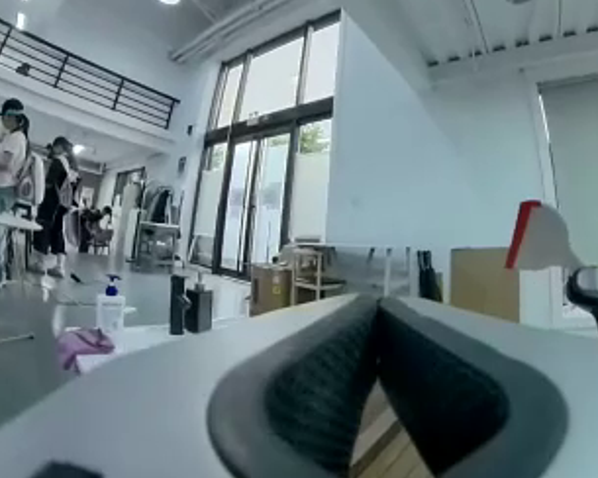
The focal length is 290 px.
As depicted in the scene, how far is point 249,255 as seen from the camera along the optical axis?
4.746 metres

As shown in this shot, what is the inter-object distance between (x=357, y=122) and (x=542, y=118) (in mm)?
1998

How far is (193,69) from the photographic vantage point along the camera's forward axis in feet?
20.223

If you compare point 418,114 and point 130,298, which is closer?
point 418,114

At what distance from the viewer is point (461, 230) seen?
8.012ft

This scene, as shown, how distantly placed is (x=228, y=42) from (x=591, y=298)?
648.0 cm

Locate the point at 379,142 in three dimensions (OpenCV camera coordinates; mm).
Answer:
(852, -1029, 2982)

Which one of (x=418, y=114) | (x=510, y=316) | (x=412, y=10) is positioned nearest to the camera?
(x=412, y=10)

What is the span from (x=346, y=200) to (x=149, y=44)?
5867mm

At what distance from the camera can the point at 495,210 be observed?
2232 millimetres

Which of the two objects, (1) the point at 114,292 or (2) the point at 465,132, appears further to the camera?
(2) the point at 465,132

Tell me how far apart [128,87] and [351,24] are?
16.134 feet

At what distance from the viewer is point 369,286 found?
8.813ft

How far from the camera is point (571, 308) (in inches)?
71.69

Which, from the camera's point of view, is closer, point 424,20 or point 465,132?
point 424,20

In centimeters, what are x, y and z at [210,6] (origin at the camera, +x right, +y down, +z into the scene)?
(-202.6, -436.9, 470.8)

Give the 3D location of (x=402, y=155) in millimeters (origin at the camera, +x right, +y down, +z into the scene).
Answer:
(1051, -825, 2803)

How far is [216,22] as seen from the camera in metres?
4.781

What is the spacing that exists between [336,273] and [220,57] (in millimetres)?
5393

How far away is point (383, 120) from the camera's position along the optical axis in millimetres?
2945

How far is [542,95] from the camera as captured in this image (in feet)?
6.234

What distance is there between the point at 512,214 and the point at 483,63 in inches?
59.01

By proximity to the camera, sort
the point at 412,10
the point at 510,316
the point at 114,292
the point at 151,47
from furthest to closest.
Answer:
the point at 151,47 > the point at 510,316 > the point at 412,10 > the point at 114,292
